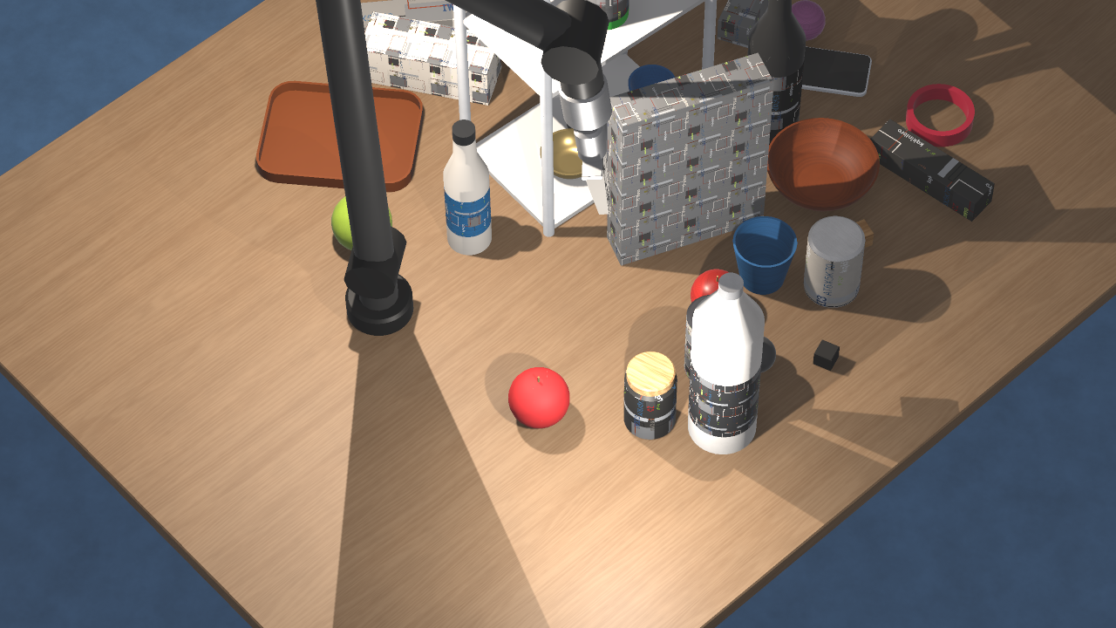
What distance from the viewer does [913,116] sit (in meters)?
4.132

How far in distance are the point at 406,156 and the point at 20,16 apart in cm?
131.9

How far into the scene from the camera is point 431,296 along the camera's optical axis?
13.096ft

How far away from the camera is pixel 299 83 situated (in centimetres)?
418.2

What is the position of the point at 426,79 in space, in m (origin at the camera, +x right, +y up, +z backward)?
(-0.182, 0.324, -4.169)

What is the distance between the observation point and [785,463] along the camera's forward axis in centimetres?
383.4

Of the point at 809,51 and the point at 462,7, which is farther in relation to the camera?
the point at 809,51

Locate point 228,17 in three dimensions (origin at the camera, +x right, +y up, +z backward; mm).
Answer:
(-566, 509, -5184)

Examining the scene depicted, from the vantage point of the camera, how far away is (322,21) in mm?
3488

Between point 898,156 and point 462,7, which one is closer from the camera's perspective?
point 462,7

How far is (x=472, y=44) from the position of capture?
4.155 meters

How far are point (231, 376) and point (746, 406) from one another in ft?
2.227

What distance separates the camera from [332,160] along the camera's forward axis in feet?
13.525

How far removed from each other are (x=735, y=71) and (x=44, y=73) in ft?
5.556

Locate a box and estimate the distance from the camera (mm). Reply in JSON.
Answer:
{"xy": [427, 58], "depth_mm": 4142}

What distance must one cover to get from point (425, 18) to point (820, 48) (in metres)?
0.558

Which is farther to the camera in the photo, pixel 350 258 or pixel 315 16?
pixel 315 16

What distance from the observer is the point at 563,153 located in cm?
411.5

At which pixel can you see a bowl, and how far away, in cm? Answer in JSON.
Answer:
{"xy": [822, 164], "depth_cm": 411.0}
